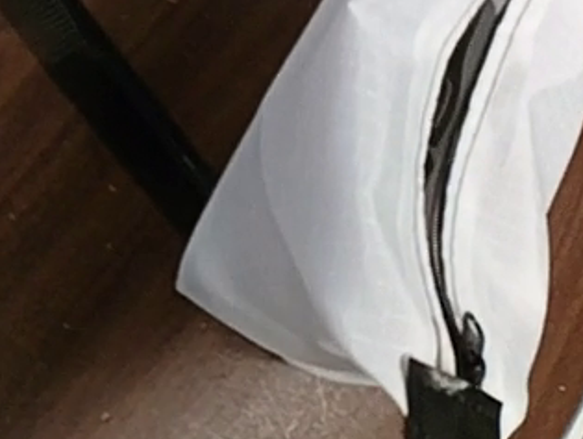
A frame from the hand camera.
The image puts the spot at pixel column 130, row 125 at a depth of 20 cm.
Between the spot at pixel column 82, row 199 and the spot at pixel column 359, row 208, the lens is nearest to the spot at pixel column 359, row 208.
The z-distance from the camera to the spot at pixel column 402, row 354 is 11 cm.
